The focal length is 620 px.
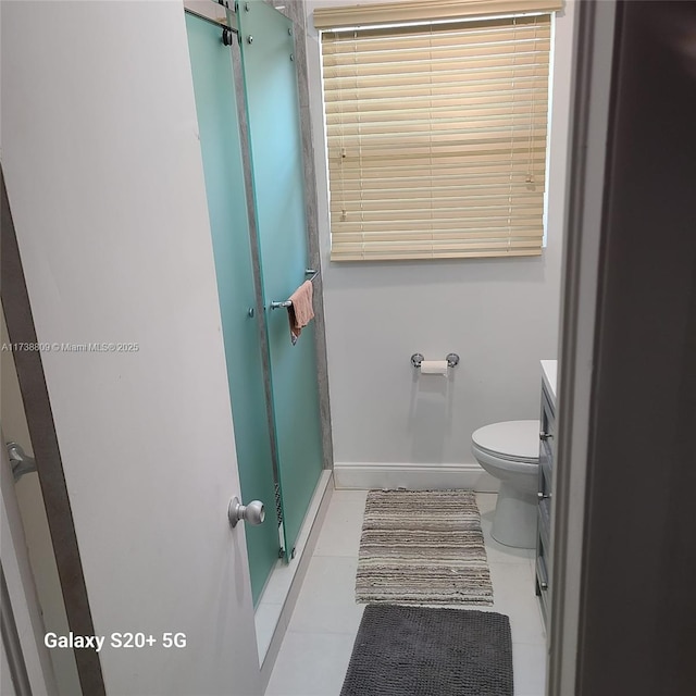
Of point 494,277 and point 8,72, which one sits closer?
point 8,72

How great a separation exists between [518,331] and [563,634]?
90.5 inches

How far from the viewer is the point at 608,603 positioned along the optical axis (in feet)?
1.94

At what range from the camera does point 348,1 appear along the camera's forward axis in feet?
8.36

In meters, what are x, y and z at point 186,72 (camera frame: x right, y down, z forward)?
(-0.28, -0.48, 1.09)

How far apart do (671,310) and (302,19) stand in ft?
8.19

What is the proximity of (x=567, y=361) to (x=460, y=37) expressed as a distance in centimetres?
233

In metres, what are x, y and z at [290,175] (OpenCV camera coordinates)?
(-0.23, -0.68, 2.46)

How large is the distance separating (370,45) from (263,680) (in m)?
2.39

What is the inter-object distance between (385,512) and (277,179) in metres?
1.59

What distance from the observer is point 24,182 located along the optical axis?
669 mm

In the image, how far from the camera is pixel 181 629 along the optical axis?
108 cm

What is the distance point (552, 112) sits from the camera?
256 cm

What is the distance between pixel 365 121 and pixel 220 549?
1999 mm

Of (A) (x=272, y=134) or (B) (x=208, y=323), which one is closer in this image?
(B) (x=208, y=323)

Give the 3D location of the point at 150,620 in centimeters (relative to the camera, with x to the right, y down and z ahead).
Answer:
(-31, 43, 97)

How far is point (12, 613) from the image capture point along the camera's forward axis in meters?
0.71

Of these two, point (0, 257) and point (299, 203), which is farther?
point (299, 203)

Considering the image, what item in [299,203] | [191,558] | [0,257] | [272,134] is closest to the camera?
[0,257]

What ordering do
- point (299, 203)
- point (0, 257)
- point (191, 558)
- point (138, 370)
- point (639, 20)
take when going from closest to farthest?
point (639, 20) → point (0, 257) → point (138, 370) → point (191, 558) → point (299, 203)

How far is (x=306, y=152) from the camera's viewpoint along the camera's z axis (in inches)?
106

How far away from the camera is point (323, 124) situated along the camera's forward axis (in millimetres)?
2695

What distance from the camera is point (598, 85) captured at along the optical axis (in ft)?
1.61
